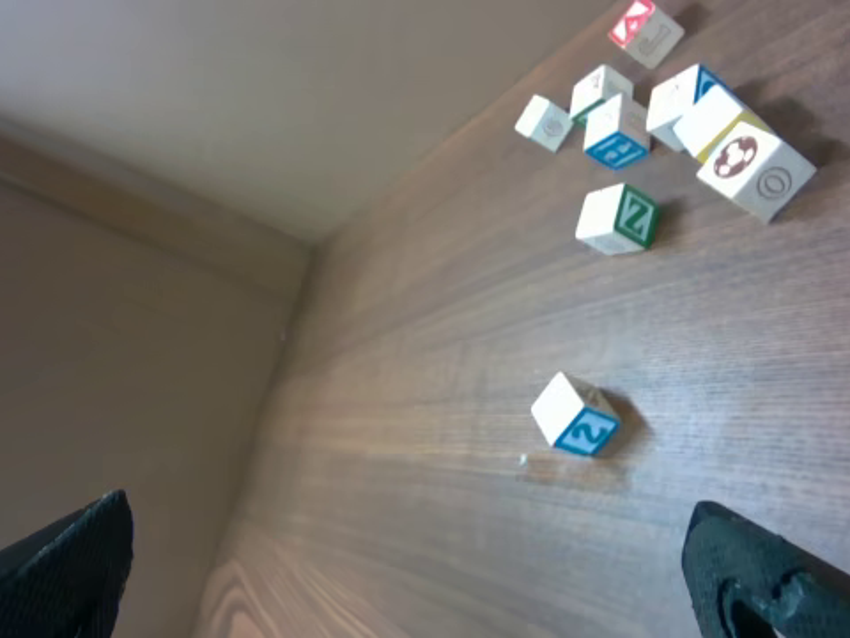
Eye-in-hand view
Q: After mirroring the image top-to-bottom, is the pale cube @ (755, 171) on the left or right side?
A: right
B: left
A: A
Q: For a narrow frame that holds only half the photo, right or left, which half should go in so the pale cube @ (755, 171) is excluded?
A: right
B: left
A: B
